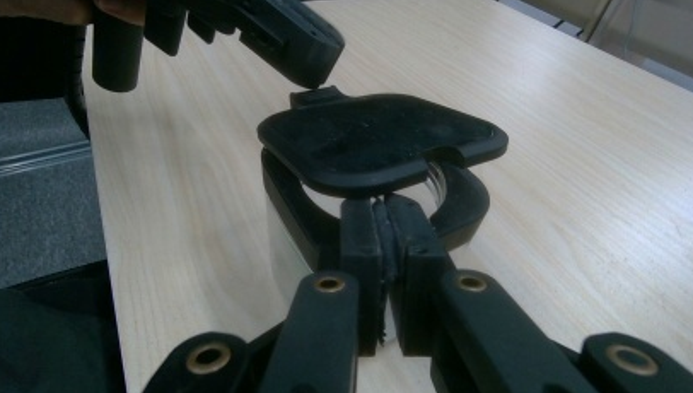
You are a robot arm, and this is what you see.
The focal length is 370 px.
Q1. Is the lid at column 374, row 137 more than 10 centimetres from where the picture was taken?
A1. yes

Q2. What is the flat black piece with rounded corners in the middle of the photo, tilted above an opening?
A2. A black lid

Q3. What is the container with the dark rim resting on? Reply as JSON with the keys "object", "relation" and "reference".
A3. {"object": "container with the dark rim", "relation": "on", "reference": "light wooden table"}

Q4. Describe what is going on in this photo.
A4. A black gripper reaches over a light wooden table towards a container with a dark rim and a raised black lid. Part of a hand and another black device are visible at the top left. Grey flooring can be seen past the left edge of the table.

